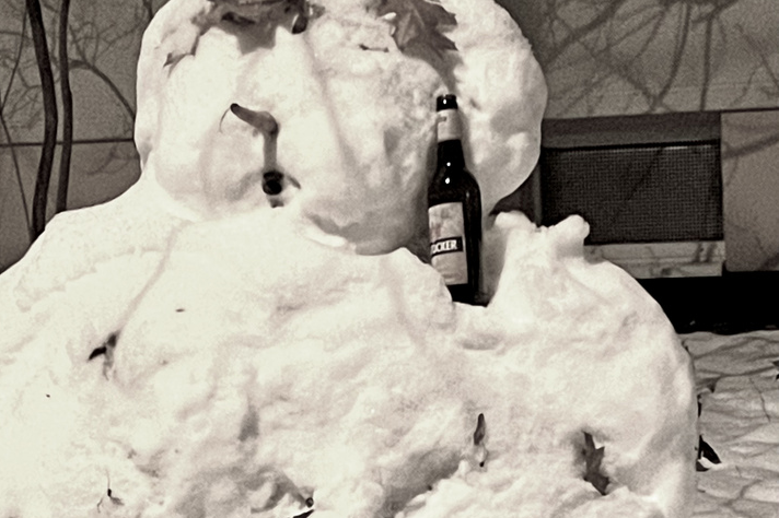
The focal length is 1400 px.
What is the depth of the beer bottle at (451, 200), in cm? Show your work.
Endpoints: (455, 96), (454, 301)
Real size ~ 31.2 cm
Size in the image = sqrt((455 - 454)**2 + (301 - 96)**2) = 205 px
Distance = focal length * real size / size in the image = 1400 * 31.2 / 205 = 213.1 cm
